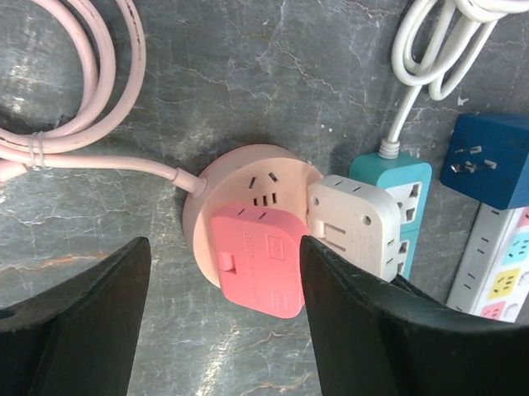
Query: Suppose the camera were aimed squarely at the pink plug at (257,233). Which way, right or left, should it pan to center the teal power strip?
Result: right
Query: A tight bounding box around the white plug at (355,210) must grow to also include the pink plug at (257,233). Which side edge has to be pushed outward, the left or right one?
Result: left
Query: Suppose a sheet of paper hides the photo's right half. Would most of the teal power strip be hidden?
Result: yes
